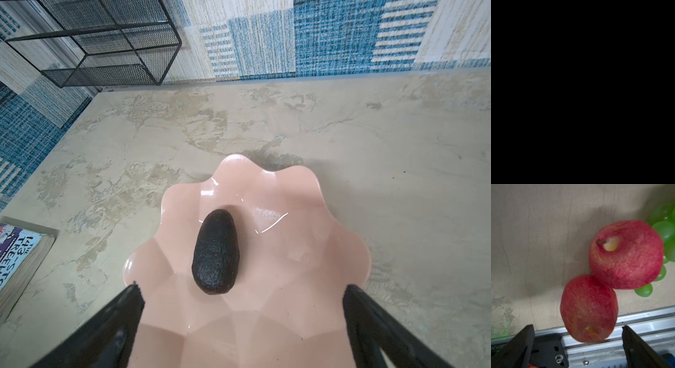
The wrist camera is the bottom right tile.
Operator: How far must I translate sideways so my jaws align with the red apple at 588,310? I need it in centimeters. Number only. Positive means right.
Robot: 1.0
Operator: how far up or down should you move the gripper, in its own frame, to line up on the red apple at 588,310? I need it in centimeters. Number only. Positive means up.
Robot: 2.6
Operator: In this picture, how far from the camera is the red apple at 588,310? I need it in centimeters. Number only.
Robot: 8.2
